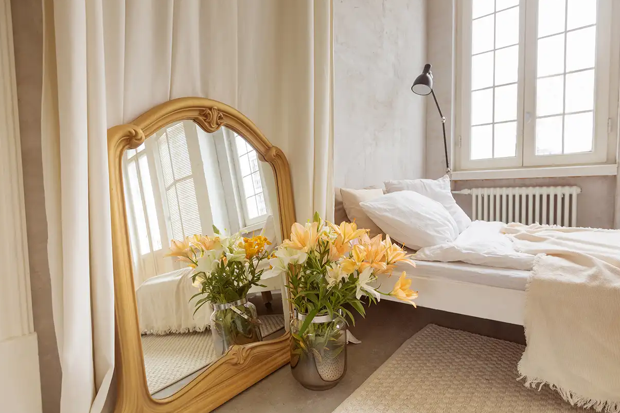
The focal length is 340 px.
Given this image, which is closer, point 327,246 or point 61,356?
point 61,356

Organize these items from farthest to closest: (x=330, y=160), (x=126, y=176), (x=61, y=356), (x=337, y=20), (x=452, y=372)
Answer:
(x=337, y=20) > (x=330, y=160) > (x=452, y=372) > (x=126, y=176) > (x=61, y=356)

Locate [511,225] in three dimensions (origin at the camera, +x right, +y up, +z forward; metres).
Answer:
(1.28, -0.12, 2.17)

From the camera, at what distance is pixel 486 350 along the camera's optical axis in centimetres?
149

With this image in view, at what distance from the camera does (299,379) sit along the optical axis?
1.23m

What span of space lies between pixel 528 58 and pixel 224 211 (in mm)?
2944

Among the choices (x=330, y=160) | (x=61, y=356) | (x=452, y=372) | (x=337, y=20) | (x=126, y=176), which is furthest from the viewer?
(x=337, y=20)

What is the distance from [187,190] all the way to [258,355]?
26.3 inches

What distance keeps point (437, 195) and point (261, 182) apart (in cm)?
120

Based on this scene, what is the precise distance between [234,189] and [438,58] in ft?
8.85

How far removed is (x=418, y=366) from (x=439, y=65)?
2.75m

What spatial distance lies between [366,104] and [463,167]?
1.45 m

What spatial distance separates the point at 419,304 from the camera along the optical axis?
143cm

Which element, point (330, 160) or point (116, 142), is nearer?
point (116, 142)

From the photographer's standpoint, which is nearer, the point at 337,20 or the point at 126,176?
the point at 126,176

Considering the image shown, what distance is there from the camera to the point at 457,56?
320cm

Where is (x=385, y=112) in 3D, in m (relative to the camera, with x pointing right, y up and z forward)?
(0.55, 0.69, 2.52)

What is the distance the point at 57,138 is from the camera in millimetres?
842

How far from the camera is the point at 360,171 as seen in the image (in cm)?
223

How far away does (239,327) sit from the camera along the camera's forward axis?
49.5 inches

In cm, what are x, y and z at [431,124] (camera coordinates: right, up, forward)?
(114, 77, 323)

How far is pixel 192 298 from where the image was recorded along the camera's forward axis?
115 centimetres

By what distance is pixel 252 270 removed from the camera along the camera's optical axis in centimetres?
127
